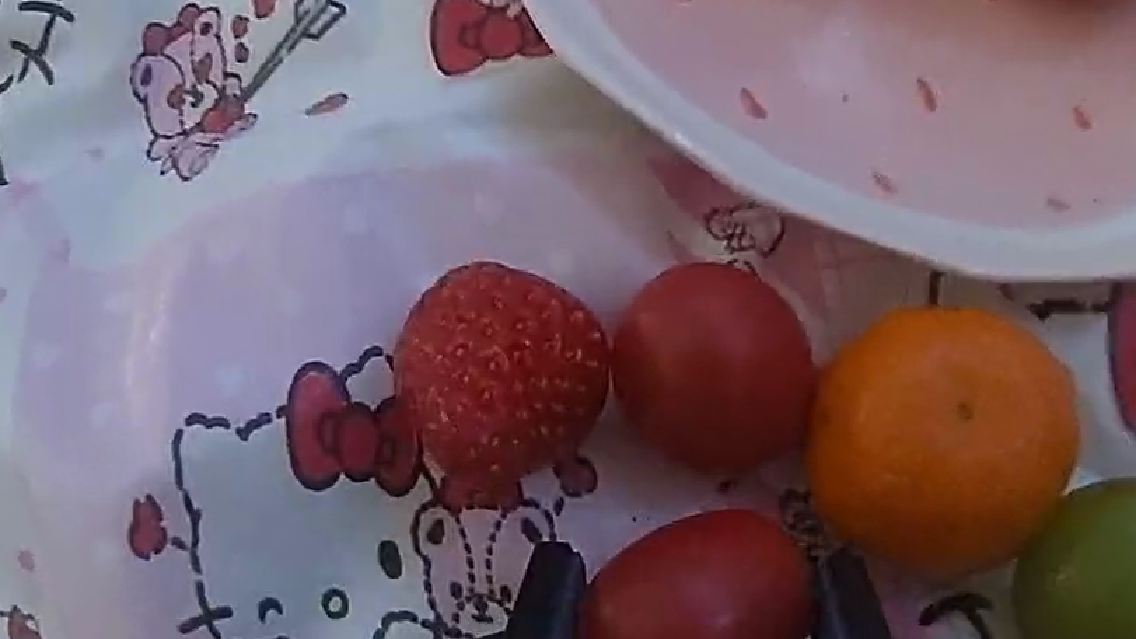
Which one is deeper in the image, the strawberry at (497, 359) or the pink Hello Kitty sheet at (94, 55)? Answer in a sentence.
Answer: In this photo, of the pink Hello Kitty sheet and the strawberry at (497, 359), the more distant one is the pink Hello Kitty sheet.
Give your best guess for how wide the strawberry at (497, 359) is. Give it in mm. Tell me briefly.
Answer: In reality, the strawberry at (497, 359) is 30 mm wide.
